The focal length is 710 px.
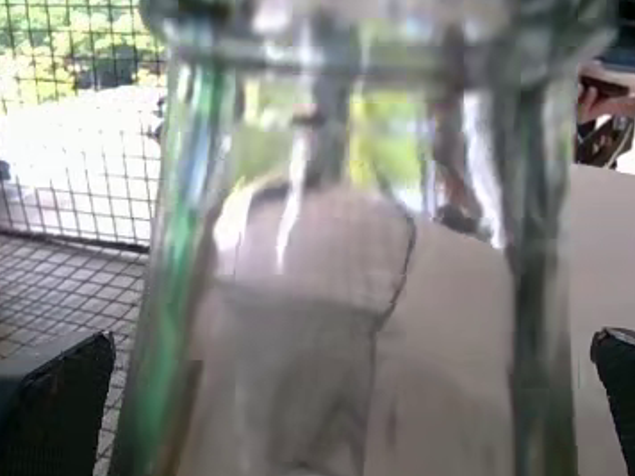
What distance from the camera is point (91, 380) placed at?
86 mm

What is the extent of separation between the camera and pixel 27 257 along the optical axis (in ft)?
1.263

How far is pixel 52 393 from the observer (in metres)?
0.073

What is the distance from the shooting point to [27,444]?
0.066 m

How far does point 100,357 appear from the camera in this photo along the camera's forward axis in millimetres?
92

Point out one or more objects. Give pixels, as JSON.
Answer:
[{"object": "glass", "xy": [346, 321]}]
